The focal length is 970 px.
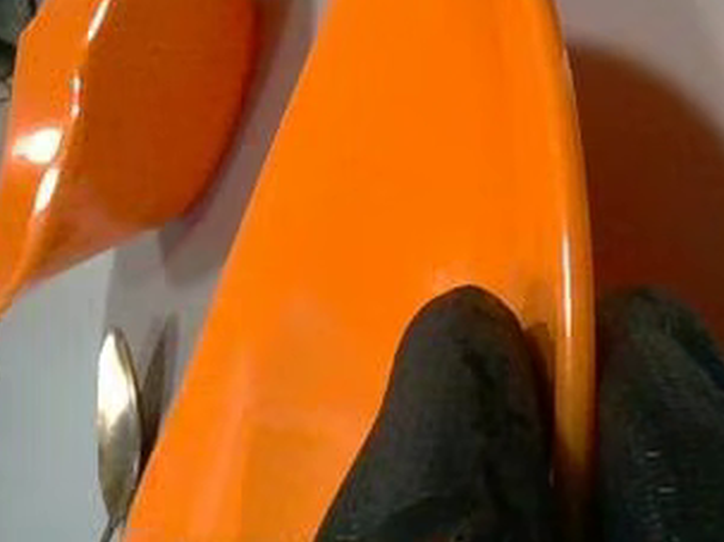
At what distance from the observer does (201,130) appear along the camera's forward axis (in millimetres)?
309

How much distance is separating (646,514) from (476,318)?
23 millimetres

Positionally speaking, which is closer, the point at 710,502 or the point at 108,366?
the point at 710,502

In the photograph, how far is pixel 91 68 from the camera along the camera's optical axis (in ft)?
0.873

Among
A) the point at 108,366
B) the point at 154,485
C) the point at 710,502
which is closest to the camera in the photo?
the point at 710,502

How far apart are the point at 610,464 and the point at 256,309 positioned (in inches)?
6.73

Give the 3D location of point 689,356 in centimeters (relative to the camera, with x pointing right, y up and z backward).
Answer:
(2.7, -0.7, -7.7)

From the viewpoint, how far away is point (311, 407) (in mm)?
206

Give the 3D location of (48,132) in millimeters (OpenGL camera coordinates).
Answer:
(-122, 55, -394)

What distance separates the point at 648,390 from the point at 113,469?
278 mm

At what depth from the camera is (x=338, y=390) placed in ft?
0.644

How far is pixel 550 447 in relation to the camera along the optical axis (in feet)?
0.245

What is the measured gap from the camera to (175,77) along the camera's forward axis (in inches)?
11.47

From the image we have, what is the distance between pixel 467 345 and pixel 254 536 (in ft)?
0.497

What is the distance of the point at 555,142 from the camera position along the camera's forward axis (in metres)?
0.087

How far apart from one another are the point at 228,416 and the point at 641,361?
6.85 inches

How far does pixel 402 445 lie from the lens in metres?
0.071

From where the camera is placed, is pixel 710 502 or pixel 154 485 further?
pixel 154 485

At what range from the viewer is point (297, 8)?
11.82 inches

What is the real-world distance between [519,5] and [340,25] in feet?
0.306

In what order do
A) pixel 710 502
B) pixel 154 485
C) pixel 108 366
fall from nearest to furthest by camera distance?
pixel 710 502 < pixel 154 485 < pixel 108 366

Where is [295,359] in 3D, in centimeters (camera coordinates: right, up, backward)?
(-1.4, -1.9, -21.6)
